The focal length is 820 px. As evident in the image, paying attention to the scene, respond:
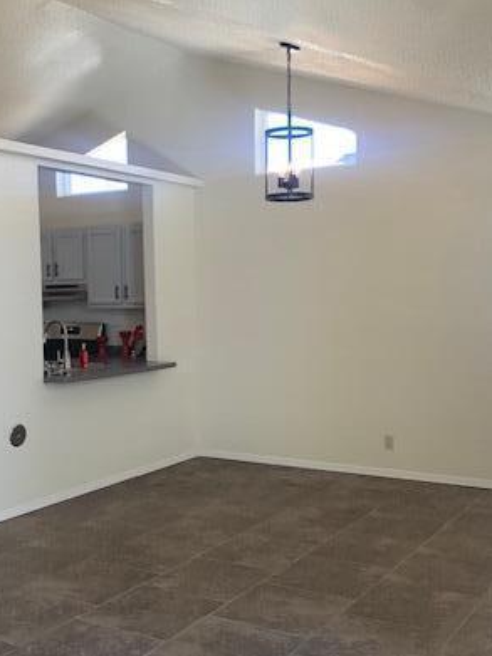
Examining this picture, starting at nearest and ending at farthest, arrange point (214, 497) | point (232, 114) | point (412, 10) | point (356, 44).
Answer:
point (412, 10) → point (356, 44) → point (214, 497) → point (232, 114)

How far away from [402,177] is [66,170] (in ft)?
7.83

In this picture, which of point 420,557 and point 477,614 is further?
point 420,557

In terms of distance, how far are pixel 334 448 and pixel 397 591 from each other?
2.58 metres

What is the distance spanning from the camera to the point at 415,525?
4864 millimetres

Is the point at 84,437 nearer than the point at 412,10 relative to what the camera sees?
No

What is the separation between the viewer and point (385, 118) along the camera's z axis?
602 centimetres

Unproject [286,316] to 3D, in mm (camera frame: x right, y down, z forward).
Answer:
(315, -91, 6512)

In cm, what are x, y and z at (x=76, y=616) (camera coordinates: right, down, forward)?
(-73, 125, 349)

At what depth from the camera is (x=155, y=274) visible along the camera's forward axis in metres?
6.51

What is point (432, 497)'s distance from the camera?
5527 millimetres

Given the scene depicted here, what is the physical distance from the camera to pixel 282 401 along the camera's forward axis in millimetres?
6555

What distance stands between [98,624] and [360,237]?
3693 mm

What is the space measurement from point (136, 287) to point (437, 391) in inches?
110

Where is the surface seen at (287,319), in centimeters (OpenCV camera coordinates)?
(33, -6, 650)

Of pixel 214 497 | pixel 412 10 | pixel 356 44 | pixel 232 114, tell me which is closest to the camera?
pixel 412 10

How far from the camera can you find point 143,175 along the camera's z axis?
6229mm

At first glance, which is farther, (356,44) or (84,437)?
(84,437)

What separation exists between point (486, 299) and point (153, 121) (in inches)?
121

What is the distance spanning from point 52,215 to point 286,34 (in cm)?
413

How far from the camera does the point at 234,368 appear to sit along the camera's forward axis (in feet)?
22.2

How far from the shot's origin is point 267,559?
4256 millimetres

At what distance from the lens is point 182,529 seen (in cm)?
480
